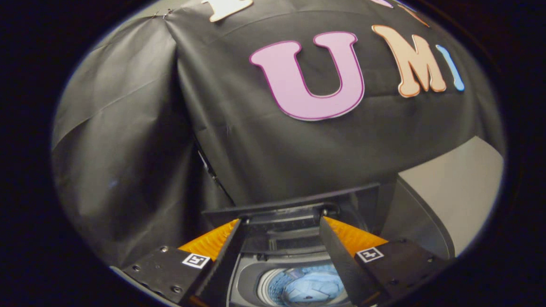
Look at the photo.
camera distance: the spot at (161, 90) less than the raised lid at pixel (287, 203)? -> Nope.
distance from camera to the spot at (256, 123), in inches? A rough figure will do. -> 19 in.
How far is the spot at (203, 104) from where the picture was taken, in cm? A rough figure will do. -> 43 cm.
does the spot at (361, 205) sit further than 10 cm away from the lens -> Yep.
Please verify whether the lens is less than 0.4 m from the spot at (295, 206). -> Yep.
